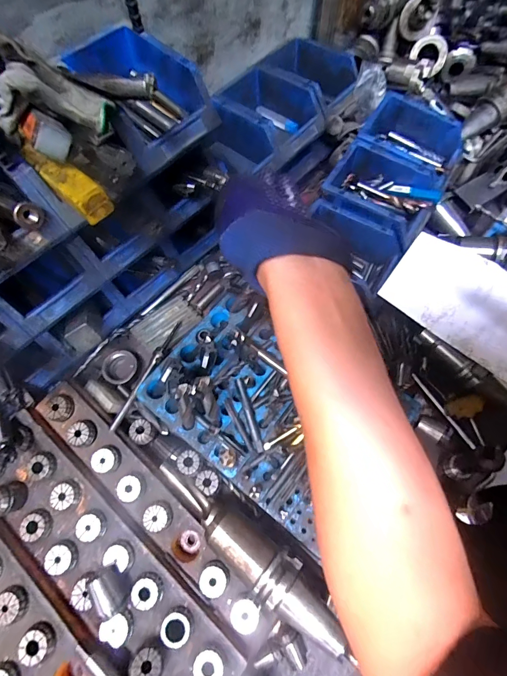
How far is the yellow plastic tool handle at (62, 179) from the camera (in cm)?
32.8
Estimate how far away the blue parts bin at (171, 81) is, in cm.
40.1
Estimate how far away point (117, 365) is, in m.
0.50
